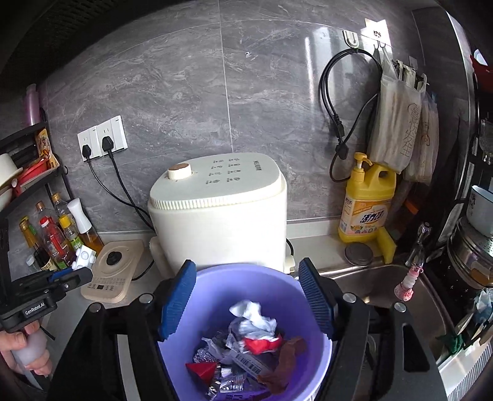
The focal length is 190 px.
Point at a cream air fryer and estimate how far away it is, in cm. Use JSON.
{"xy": [218, 209], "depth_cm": 20.6}
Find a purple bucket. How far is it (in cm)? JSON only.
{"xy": [221, 286], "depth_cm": 23.8}
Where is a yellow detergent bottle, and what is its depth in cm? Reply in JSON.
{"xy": [370, 191], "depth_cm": 36.8}
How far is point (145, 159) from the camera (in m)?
0.40
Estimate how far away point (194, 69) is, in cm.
30.3
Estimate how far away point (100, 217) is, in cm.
48.7
